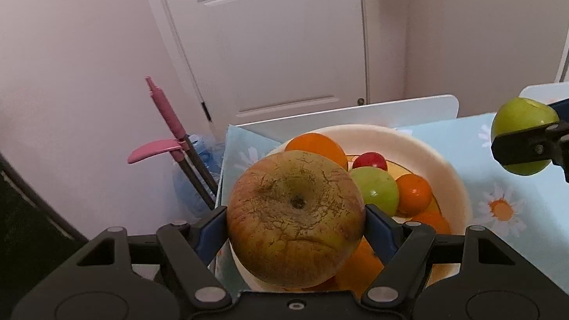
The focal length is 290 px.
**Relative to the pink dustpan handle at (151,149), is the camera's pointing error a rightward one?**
Yes.

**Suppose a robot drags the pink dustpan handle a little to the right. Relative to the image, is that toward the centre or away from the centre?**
Toward the centre.

